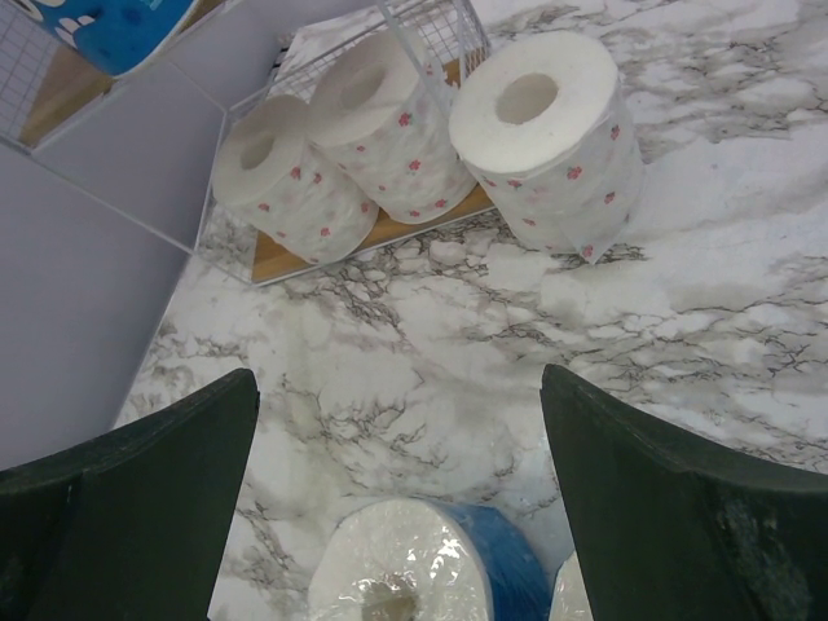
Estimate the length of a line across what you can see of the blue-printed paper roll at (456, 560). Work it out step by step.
Real size ≈ 12.9 cm
Edge pixels: (322, 560), (536, 560)
Size in the image = 536 - 322 = 214 px
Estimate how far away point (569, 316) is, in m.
0.37
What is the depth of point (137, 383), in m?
0.62
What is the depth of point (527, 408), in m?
0.37
